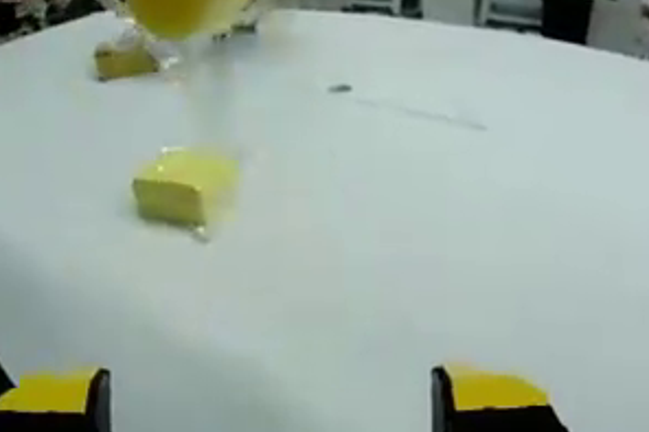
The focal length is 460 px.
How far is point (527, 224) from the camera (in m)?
0.373
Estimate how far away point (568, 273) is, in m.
0.310
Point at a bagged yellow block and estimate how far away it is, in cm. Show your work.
Location: (185, 187)
Opposite edges: (137, 177), (231, 196)
Size in the image = √((231 − 137)² + (196 − 177)²) = 96 px
Physical size ≈ 9.4 cm
Depth = focal length × physical size ÷ size in the image = 460 × 9.4 ÷ 96 = 45.0 cm
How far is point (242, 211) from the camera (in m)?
0.446
